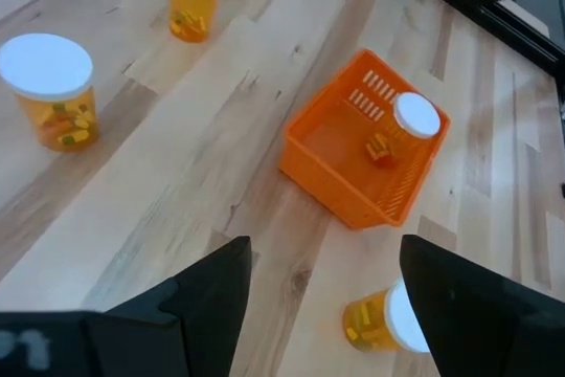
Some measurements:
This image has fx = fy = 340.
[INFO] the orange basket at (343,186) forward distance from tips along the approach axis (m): 0.140
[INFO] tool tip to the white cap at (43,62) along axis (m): 0.105
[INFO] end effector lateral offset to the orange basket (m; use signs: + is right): +0.022
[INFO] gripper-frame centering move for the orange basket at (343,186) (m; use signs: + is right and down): +0.022, +0.027
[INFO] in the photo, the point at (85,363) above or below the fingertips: below
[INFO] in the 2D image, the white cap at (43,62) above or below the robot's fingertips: above
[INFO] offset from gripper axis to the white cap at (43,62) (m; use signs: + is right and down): -0.154, -0.059
